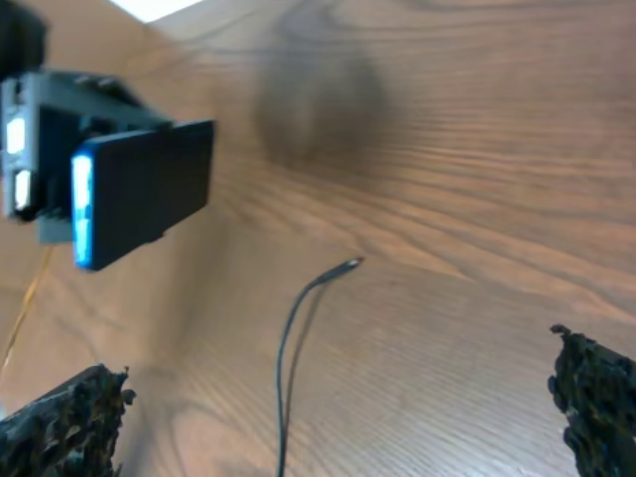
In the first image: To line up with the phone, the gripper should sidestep left.
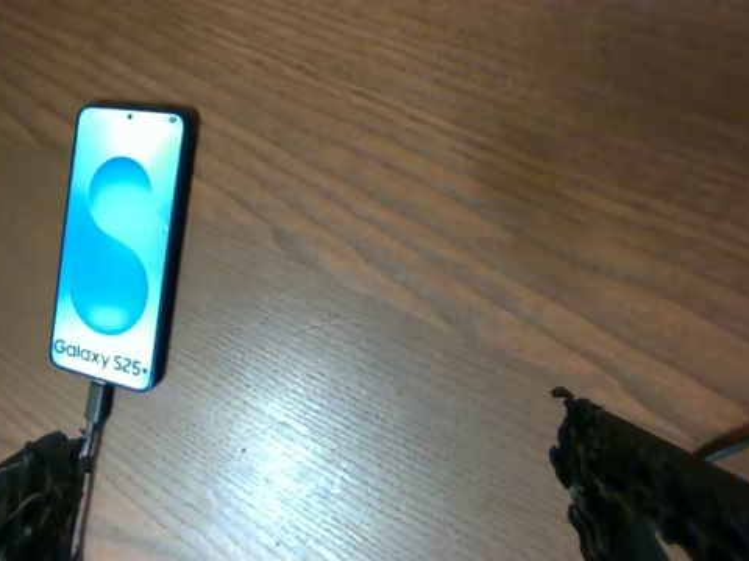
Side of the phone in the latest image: left.
